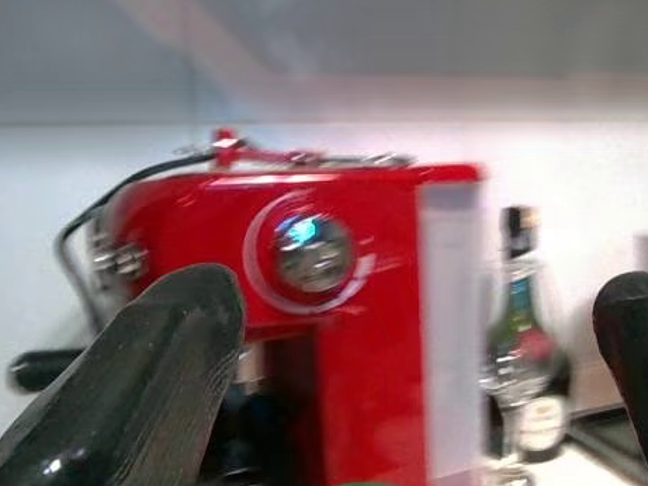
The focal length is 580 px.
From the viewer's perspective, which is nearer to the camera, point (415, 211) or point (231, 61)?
point (415, 211)

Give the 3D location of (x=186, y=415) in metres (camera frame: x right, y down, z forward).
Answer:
(-0.017, 0.022, 0.074)

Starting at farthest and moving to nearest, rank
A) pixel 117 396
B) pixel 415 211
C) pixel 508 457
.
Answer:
pixel 508 457
pixel 415 211
pixel 117 396

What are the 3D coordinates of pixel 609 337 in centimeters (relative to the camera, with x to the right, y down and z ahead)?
(4.7, 1.6, 9.1)

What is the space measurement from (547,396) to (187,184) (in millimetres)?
377

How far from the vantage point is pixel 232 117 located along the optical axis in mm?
533

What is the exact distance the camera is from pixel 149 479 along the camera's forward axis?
0.065 m

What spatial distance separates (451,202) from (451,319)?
77 mm

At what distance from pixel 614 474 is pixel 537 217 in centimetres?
27.7

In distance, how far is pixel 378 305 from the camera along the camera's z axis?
352 mm

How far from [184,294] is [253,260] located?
0.242 meters

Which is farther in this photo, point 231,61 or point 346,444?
point 231,61

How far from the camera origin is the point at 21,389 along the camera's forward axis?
0.393 m

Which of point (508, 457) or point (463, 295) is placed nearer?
point (463, 295)

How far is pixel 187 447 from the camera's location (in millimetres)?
76

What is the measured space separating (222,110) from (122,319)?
1.568 ft

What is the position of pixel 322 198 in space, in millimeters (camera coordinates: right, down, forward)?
(0, -26, 332)

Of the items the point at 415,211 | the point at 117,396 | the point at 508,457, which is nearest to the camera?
the point at 117,396

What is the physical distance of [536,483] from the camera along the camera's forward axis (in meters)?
0.468

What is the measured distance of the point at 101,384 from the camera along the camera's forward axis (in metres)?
0.064

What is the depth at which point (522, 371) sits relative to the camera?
1.614ft

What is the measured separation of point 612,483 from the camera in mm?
463
